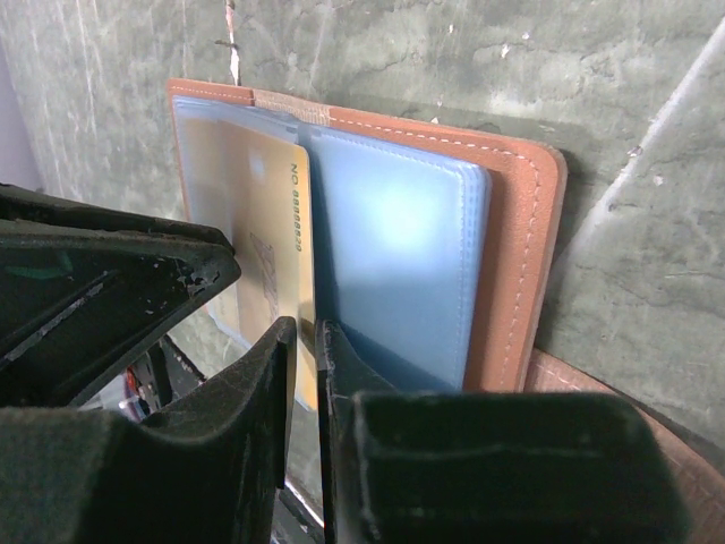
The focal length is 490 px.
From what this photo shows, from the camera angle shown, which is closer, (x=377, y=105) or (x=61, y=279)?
(x=377, y=105)

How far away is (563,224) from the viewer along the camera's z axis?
8.9cm

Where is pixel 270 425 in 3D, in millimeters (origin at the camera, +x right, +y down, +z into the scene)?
(-17, 28, 88)

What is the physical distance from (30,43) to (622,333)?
47.2 centimetres

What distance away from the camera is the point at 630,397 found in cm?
9.0

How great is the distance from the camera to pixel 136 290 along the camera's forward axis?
0.145 meters

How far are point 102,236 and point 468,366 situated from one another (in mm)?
106

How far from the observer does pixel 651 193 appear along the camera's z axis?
0.078 metres

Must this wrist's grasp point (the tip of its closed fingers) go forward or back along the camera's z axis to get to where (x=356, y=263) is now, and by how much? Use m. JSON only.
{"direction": "back", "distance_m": 0.024}

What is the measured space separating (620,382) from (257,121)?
0.108 m

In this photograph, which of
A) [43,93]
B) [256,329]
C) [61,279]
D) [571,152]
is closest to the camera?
[571,152]

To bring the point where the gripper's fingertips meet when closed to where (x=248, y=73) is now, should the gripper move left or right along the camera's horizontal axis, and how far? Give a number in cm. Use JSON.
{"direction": "left", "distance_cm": 1.9}

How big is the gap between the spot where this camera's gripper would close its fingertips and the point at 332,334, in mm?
26

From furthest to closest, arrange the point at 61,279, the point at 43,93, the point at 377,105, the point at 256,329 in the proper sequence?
the point at 43,93, the point at 256,329, the point at 61,279, the point at 377,105

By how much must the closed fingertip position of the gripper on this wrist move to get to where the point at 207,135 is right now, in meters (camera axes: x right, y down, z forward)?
(-0.035, -0.064, 0.013)

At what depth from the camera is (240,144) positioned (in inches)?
5.76

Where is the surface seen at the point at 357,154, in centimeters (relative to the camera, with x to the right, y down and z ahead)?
(-0.1, -2.6, 11.1)

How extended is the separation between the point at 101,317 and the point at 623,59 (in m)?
0.143

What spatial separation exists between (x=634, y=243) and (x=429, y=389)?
0.054 metres

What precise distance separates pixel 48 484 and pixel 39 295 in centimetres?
12.8

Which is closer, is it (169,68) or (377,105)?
(377,105)

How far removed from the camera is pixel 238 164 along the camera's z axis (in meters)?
0.151

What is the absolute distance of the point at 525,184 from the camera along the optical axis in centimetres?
8.6

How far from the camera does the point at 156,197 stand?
0.251m

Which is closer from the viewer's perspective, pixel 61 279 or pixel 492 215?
pixel 492 215

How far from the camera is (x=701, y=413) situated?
0.269ft

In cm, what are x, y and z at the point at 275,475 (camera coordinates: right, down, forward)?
(-1.7, 4.1, 9.7)
